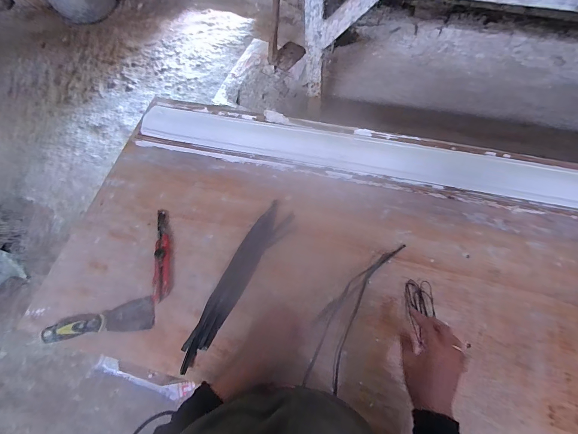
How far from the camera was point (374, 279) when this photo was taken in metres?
0.568

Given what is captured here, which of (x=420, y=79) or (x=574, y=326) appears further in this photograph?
(x=420, y=79)

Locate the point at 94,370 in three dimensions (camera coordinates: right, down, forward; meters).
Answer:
(-0.810, 0.638, 1.245)

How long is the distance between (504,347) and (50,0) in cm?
303.9

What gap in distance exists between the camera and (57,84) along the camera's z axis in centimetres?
200.5

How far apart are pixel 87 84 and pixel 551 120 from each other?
2.886m

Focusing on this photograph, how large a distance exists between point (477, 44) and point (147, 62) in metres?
2.252

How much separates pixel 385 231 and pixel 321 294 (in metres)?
0.185

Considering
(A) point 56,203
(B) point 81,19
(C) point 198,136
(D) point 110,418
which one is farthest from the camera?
(B) point 81,19

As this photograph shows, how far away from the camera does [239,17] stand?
224.4 cm

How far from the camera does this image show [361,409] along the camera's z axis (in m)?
0.483

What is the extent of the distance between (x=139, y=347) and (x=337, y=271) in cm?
38.9

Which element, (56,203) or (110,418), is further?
(56,203)

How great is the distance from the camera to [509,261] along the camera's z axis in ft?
1.911

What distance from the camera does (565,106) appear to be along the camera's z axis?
5.741 feet

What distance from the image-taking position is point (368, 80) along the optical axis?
202.8 centimetres

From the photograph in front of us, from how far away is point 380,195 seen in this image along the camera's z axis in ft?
2.139

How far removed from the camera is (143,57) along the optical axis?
2.042 metres

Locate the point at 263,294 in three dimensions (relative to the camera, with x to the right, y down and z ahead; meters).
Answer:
(-0.049, 0.148, 0.568)

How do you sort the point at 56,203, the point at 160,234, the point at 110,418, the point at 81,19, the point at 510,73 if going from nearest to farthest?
the point at 160,234 < the point at 110,418 < the point at 56,203 < the point at 510,73 < the point at 81,19

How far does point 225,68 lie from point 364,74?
0.944m

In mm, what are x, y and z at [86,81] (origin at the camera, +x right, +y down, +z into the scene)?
(-1347, -897, 1983)

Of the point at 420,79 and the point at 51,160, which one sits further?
the point at 420,79
